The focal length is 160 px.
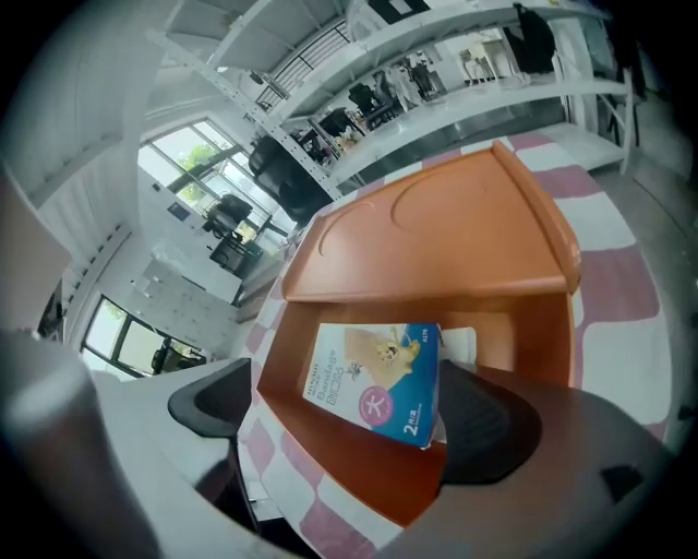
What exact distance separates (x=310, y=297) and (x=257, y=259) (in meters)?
3.313

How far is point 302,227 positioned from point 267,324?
1090mm

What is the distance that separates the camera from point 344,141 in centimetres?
87.1

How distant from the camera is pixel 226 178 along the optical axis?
3576mm

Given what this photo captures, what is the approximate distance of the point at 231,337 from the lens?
7.992 feet

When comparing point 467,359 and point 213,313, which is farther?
point 213,313

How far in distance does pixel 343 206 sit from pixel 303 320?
0.544ft

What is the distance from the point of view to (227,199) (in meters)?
3.163

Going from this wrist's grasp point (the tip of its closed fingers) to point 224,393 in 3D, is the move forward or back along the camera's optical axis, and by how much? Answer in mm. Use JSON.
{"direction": "back", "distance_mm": 55}

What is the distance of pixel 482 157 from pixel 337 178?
27.32 inches

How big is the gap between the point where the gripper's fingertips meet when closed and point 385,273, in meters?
0.068

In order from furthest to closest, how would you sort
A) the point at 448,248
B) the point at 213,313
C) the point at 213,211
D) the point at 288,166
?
the point at 213,211 > the point at 213,313 > the point at 288,166 > the point at 448,248

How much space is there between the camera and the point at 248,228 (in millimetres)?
3542

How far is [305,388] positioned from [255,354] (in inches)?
8.65

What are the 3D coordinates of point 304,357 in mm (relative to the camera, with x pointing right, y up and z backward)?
(-58, -105, -207)

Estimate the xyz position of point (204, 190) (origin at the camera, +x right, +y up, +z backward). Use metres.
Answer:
(-3.513, 2.194, -2.994)

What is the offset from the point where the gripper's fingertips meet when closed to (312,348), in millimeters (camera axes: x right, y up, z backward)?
(-41, -40, -104)

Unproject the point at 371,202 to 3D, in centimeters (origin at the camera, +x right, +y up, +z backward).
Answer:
(2.8, 9.1, -18.3)

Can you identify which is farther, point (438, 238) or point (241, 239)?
point (241, 239)

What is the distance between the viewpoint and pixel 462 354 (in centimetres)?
9.8

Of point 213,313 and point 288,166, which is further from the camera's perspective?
point 213,313

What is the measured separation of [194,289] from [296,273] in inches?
123.98

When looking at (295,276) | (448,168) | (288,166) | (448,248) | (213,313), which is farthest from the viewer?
(213,313)

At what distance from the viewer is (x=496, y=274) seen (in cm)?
6.9

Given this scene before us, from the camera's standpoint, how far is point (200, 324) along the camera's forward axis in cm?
209.5

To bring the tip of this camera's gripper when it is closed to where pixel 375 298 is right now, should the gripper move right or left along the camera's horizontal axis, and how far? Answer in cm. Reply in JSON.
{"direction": "right", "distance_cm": 2.6}

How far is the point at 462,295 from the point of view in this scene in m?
0.080
